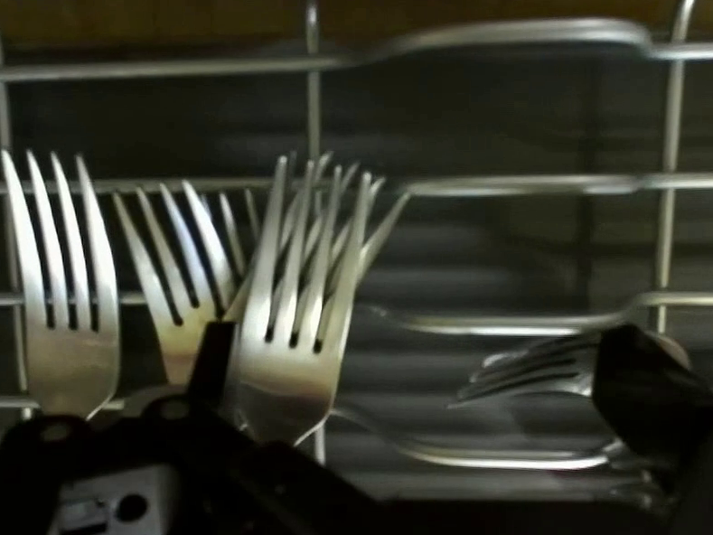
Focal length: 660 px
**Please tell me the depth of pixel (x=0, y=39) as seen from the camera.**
7.0 in

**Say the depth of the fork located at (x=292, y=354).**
6.8 in

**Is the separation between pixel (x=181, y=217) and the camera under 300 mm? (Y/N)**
Y

